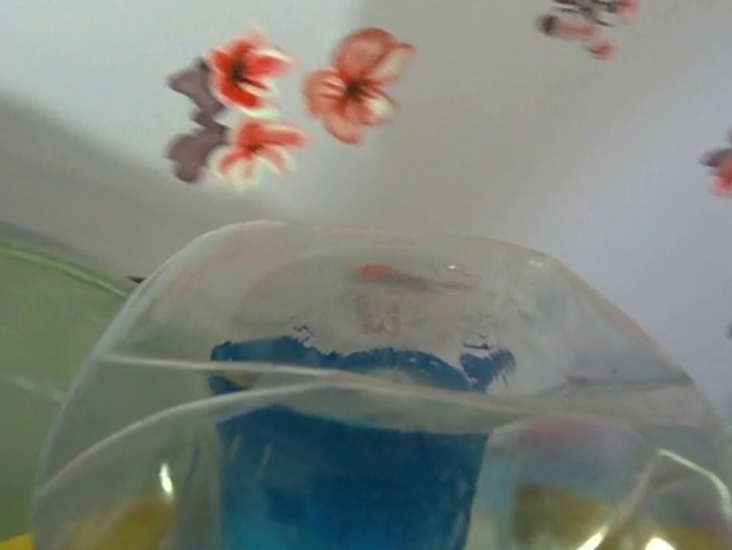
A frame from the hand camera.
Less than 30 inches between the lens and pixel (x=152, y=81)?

yes

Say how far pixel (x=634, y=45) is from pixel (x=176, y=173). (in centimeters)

About 29.4 centimeters, straight-line.

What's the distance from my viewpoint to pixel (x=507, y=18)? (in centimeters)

That's 37.3 centimeters.

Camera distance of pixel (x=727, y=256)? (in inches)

I'd estimate 22.9 inches.

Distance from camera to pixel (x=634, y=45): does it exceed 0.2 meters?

yes

